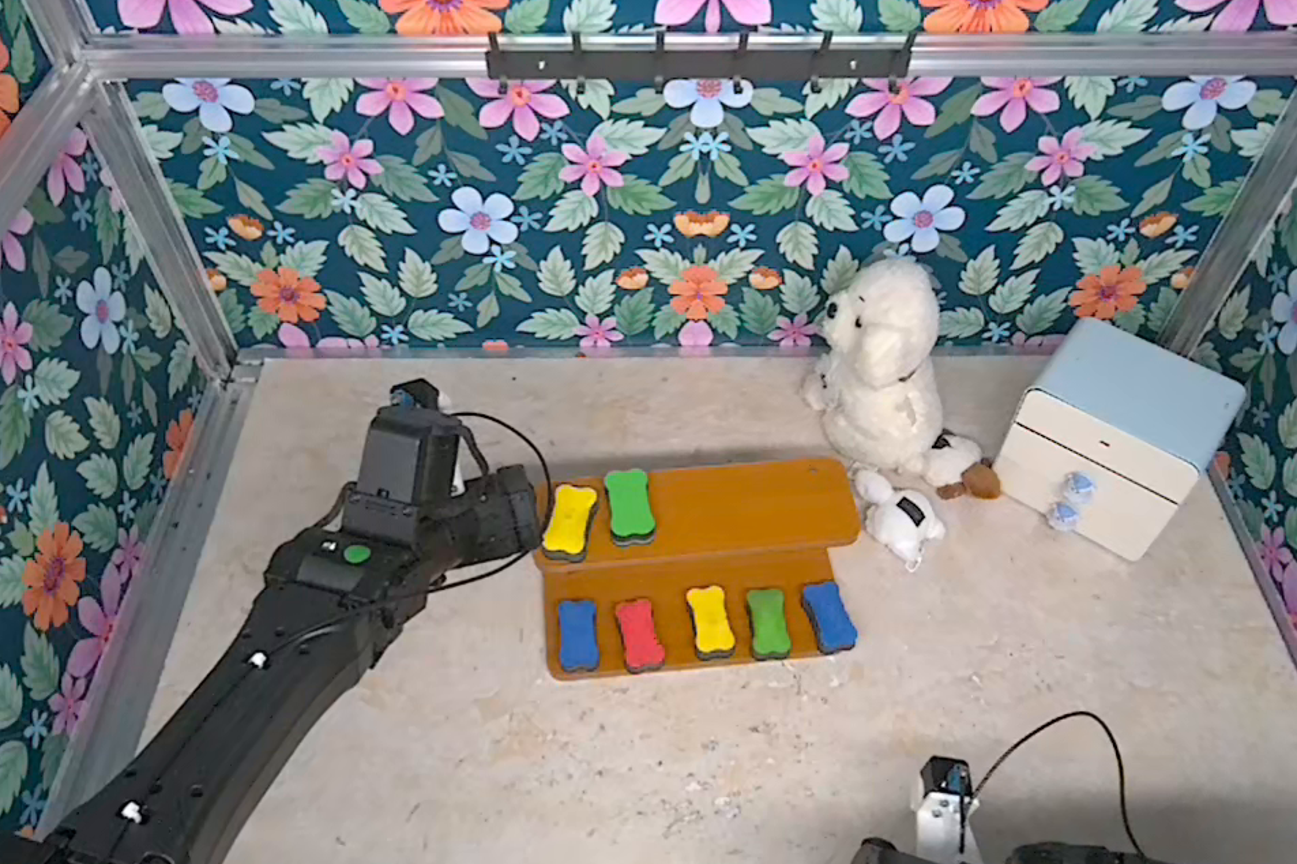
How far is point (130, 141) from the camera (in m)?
1.020
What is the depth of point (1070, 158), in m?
1.070
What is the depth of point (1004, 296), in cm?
121.5
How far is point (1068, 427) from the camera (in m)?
0.975
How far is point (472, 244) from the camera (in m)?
1.151
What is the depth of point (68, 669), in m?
0.975
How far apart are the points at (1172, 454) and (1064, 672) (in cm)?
23.1
